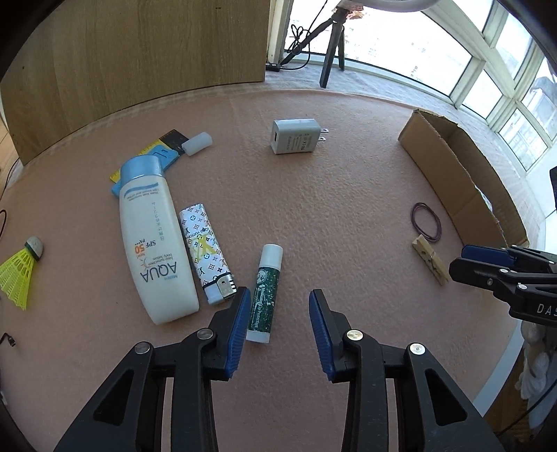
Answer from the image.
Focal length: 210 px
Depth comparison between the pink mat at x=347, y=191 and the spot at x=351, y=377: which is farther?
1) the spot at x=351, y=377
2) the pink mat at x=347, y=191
2

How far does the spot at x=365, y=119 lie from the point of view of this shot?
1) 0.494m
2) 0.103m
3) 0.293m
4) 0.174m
3

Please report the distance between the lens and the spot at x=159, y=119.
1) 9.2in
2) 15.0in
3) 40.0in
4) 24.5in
1

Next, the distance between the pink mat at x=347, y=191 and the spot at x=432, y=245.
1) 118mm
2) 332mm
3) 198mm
1

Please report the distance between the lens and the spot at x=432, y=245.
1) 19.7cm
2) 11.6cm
1

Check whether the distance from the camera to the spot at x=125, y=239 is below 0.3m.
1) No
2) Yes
2

